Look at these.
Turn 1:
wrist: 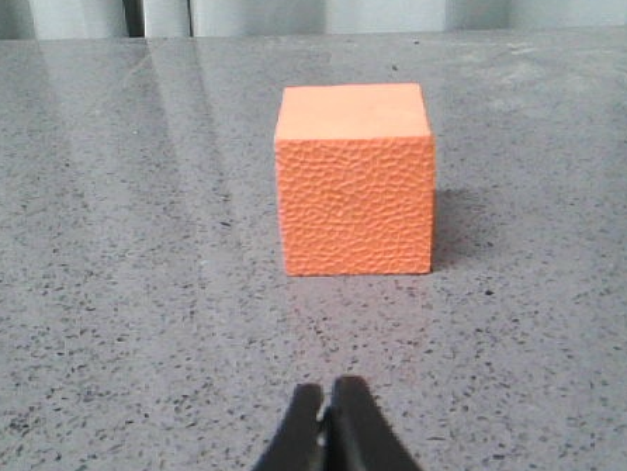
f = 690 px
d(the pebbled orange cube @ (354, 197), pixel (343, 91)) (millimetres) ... 58
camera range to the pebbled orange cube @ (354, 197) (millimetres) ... 262
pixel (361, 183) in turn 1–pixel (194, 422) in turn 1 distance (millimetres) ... 105
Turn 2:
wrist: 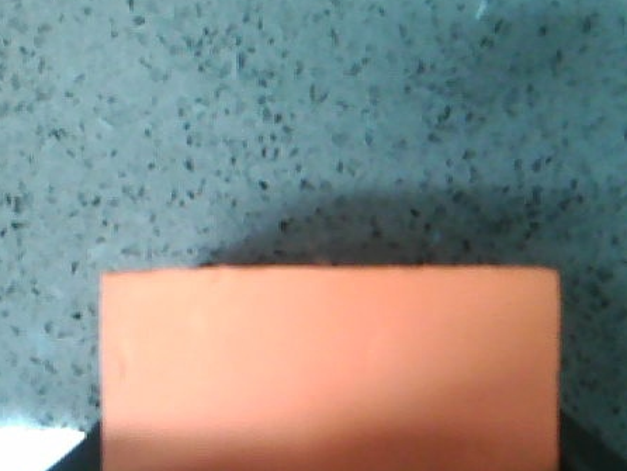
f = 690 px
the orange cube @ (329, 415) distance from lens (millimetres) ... 87
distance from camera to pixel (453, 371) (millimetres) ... 87
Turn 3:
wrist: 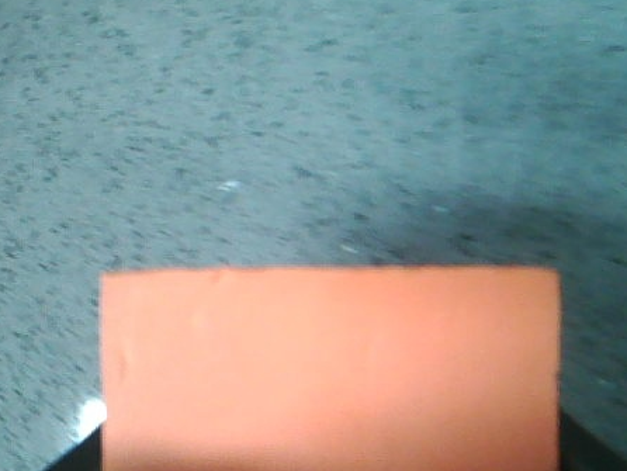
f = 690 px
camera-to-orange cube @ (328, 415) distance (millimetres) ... 87
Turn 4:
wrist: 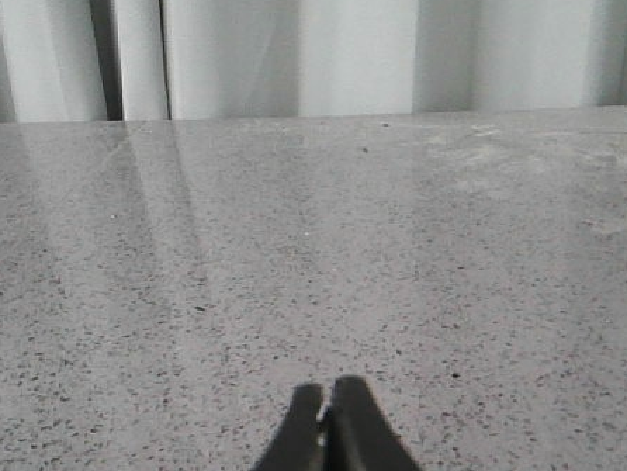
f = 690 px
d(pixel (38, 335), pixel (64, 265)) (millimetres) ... 72
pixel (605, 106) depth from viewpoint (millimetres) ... 653
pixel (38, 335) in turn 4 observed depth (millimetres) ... 316
